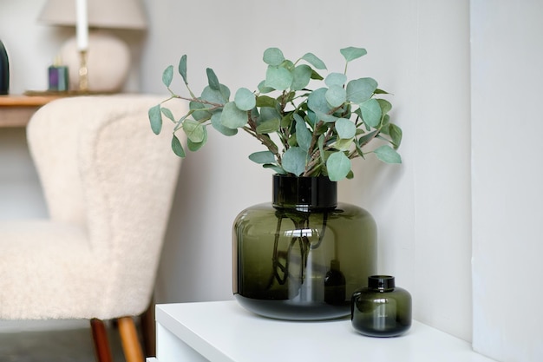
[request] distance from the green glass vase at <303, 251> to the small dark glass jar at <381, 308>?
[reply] About 0.16 meters.
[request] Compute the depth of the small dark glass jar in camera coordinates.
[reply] About 1.84 meters.
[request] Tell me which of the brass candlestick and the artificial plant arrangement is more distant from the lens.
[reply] The brass candlestick.
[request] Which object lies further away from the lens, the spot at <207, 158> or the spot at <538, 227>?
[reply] The spot at <207, 158>.
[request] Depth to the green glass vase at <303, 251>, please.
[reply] About 1.93 meters.
